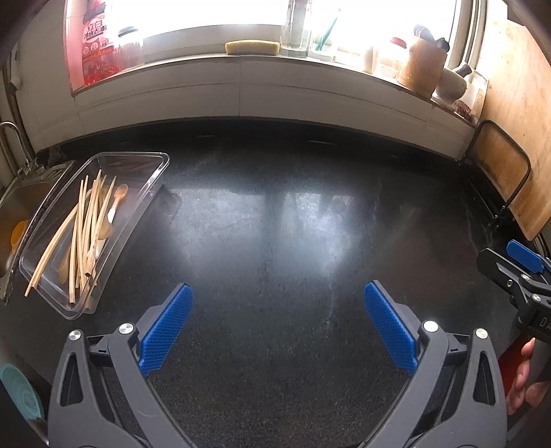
**How far does pixel column 147, row 183 lie from the point of view of this shot? Tell me briefly.**
Around 9.5 inches.

**Depth order question: does pixel column 456, row 199 come after the black counter at column 276, row 224 going away from the camera? Yes or no?**
yes

**The black counter at column 276, row 224 from pixel column 238, row 278, distance? Tell me briefly.**
About 3.5 inches, straight-line.

**Of pixel column 383, row 264 and pixel column 387, row 296, which sits deeper in the scene? Tell me briefly.**
Pixel column 383, row 264 lies farther out.

**Is pixel column 293, row 55 less than 7 inches out from the lens? Yes or no?**
no

**Which one is more in the foreground, pixel column 238, row 278 or pixel column 425, row 198? Tell me briefly.**
Looks like pixel column 238, row 278.

